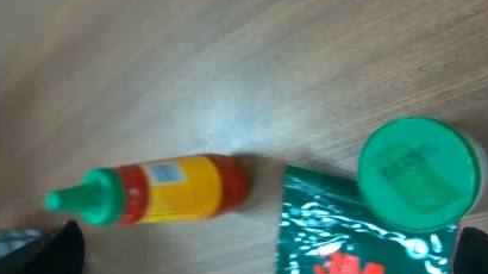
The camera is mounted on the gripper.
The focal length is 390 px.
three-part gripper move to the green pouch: right by 7.3 cm, down by 17.3 cm, forward by 14.8 cm
